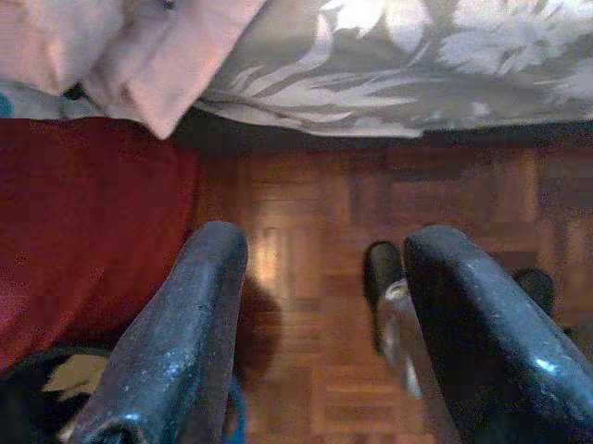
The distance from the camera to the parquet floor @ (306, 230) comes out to 67.6 cm.
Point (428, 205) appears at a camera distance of 66.1 cm.
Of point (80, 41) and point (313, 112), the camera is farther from point (313, 112).
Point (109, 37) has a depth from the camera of 22.7 cm.
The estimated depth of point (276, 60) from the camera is 31.1 cm.
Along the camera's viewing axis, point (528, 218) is 65.4 cm out.
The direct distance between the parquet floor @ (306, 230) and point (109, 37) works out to 48.6 cm.
